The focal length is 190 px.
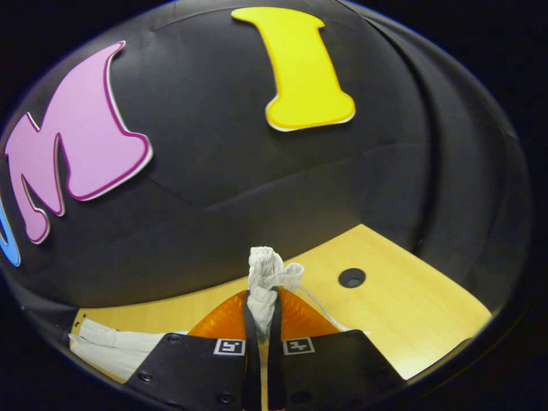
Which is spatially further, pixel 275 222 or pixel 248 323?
pixel 275 222

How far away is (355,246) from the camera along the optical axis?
0.36 m

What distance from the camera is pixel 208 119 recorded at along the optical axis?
19.8 cm

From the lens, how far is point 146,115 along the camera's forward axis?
16.1cm

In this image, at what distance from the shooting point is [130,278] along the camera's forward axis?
25.9 cm

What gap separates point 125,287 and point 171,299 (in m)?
0.12

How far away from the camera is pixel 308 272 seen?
0.33 m

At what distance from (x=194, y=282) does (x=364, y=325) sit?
0.33m

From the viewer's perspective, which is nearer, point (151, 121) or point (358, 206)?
point (151, 121)

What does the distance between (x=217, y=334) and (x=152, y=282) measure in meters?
0.34

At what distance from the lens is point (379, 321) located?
177 millimetres

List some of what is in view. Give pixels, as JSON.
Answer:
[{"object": "drawstring", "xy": [325, 311]}]

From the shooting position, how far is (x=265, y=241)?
1.109 feet

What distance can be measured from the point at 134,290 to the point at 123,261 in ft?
0.33

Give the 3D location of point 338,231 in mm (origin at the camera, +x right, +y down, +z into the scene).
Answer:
(152, 68, 407)

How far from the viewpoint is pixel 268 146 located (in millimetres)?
253

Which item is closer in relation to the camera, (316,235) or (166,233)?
(166,233)

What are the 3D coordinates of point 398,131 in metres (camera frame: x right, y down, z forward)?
(0.306, -0.206, 0.331)
